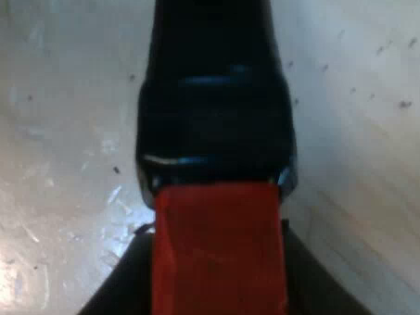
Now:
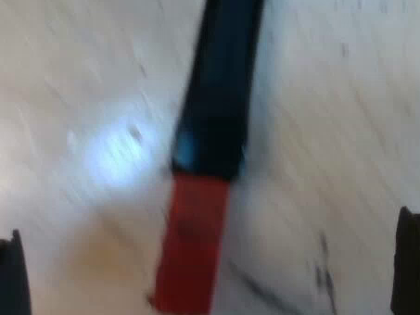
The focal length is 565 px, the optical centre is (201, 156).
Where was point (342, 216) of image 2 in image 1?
out of view
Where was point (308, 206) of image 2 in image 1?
out of view
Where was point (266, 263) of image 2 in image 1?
out of view
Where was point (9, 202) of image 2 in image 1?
out of view
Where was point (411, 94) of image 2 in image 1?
out of view
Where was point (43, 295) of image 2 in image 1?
out of view
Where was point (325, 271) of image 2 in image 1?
out of view
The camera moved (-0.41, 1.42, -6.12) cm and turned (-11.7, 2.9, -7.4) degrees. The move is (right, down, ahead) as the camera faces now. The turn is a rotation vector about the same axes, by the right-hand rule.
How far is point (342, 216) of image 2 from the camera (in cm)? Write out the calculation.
In image 1: out of view, so can't triangulate
Estimated depth ~ 21.3 cm
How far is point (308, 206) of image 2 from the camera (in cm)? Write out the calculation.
In image 1: out of view, so can't triangulate
Estimated depth ~ 21.2 cm
